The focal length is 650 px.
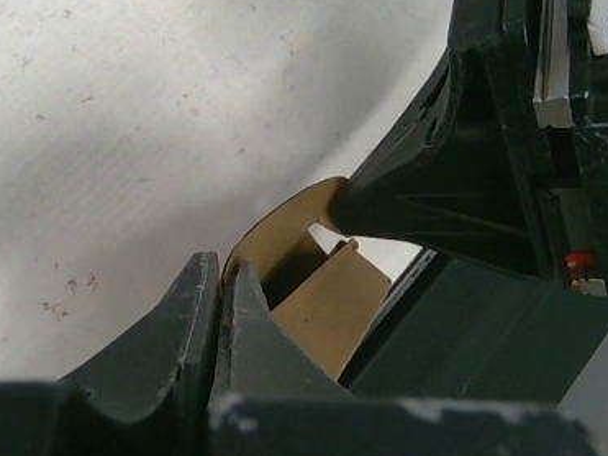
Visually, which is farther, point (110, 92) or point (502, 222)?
point (110, 92)

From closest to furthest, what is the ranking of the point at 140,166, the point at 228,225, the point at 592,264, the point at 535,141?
the point at 535,141 → the point at 592,264 → the point at 140,166 → the point at 228,225

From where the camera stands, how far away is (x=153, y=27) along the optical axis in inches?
9.45

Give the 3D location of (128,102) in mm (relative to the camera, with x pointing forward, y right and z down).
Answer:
(239, -67, -48)

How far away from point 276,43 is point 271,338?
198 millimetres

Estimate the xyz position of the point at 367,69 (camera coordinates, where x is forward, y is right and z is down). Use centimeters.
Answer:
(29.7, 2.9, -7.3)

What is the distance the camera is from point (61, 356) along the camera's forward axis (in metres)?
0.238

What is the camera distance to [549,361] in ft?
1.290

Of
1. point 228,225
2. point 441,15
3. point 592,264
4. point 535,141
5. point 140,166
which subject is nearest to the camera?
point 535,141

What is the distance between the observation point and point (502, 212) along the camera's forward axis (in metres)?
0.193

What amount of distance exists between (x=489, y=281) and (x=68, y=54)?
24.4 centimetres

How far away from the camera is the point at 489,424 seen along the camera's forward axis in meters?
0.034

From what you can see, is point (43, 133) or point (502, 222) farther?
point (43, 133)

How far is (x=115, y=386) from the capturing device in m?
0.075

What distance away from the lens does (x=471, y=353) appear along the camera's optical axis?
356 millimetres

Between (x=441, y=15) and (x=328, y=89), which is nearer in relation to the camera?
(x=328, y=89)

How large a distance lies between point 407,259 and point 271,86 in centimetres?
11.4

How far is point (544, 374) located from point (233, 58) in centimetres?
26.4

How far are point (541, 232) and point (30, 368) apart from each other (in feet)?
0.594

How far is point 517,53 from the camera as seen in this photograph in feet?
0.466

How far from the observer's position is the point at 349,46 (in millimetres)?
290

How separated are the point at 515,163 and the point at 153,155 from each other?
139mm

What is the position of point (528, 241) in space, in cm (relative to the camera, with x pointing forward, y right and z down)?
(19.6, 6.5, 0.4)
